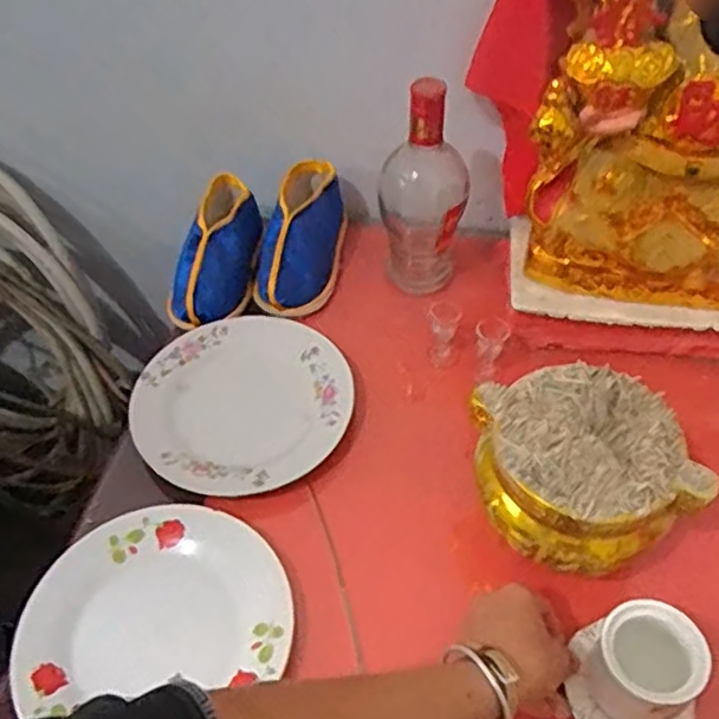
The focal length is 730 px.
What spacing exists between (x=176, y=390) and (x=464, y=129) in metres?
0.403

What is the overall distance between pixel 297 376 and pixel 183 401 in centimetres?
10.8

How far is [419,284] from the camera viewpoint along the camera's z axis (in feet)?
2.576

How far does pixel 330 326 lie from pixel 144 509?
10.12 inches

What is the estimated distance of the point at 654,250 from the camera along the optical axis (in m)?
0.629

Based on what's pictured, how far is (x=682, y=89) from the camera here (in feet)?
1.812

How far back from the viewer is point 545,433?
51.5 centimetres

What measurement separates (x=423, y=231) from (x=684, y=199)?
0.803 ft

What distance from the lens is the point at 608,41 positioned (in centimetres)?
53.7

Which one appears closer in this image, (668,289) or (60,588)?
(60,588)

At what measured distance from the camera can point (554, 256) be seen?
0.661m

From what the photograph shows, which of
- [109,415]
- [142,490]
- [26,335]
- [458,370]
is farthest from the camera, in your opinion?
[26,335]

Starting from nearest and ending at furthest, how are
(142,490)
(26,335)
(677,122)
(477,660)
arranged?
(477,660) → (677,122) → (142,490) → (26,335)

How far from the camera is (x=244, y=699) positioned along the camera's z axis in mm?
317

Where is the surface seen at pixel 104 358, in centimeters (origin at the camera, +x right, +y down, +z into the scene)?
(-33.4, -0.1, 96.0)

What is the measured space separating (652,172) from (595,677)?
39.0 centimetres

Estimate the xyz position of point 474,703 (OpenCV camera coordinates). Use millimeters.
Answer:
(62, 184, 393)

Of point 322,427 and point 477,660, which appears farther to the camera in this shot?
point 322,427

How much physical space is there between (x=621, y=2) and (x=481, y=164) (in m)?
0.292

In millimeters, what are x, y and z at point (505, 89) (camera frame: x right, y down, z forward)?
(136, -251, 682)

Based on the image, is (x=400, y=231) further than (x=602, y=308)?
Yes

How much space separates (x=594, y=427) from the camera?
1.634 ft

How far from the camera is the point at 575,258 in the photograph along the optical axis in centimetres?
65.4
